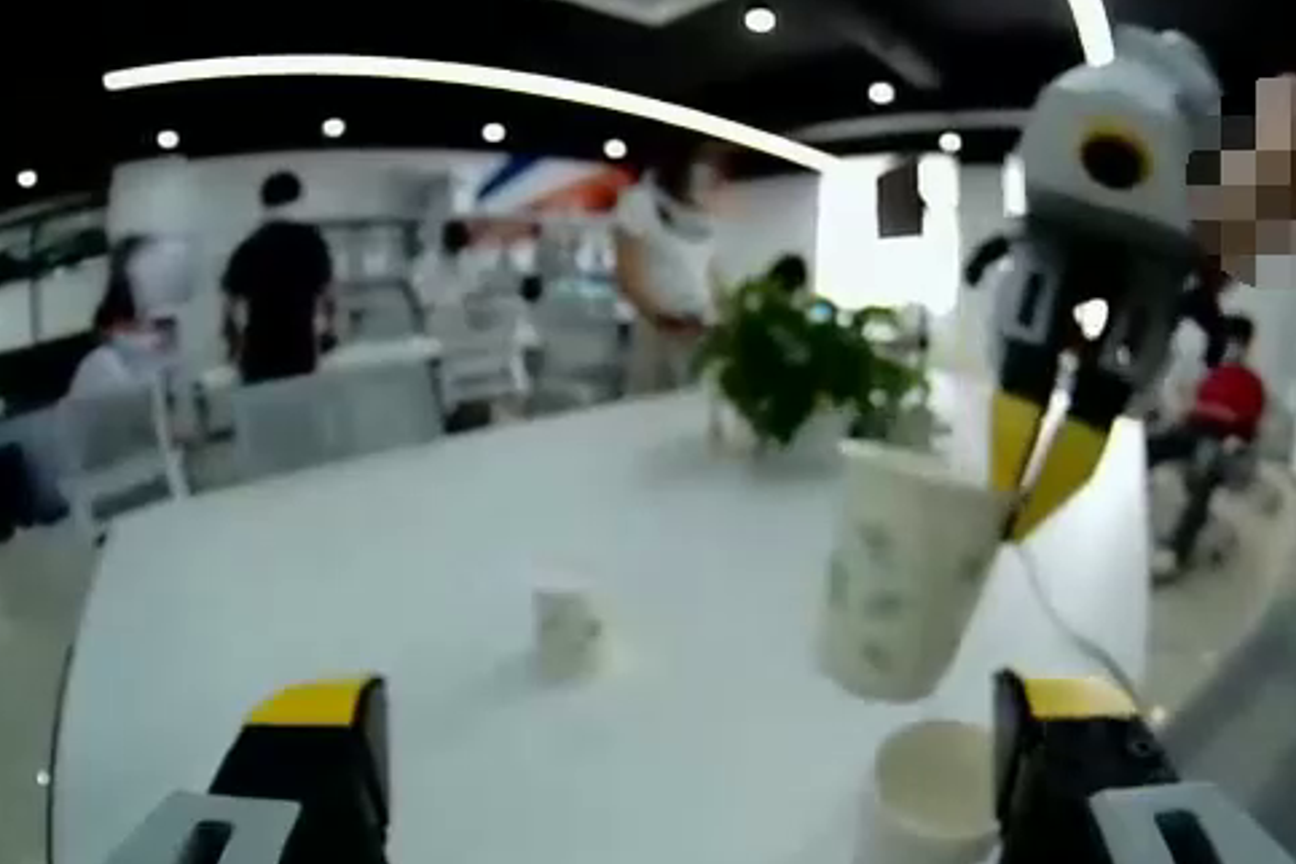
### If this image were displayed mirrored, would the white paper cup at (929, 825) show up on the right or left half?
Left

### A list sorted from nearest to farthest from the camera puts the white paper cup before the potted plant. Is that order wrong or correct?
Correct

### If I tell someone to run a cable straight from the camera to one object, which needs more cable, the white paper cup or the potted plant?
The potted plant

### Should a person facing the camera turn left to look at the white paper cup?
Yes

